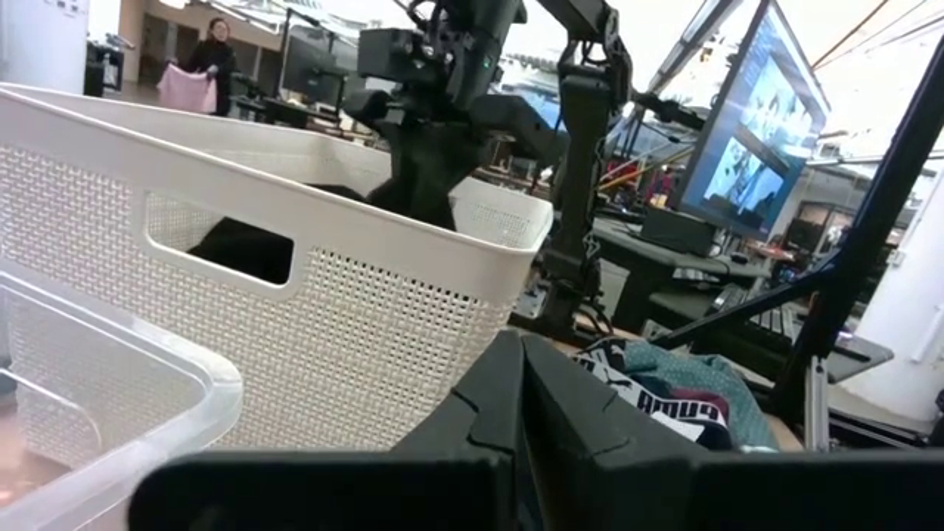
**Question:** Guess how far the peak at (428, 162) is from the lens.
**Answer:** 369 mm.

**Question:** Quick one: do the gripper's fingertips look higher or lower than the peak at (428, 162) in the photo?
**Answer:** Lower.

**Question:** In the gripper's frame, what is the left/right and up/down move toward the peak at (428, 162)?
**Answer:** Left by 48 mm, up by 7 mm.

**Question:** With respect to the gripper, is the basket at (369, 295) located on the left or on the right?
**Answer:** Left.

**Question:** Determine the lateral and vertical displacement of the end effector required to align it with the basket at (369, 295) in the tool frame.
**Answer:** Left by 59 mm, down by 30 mm.

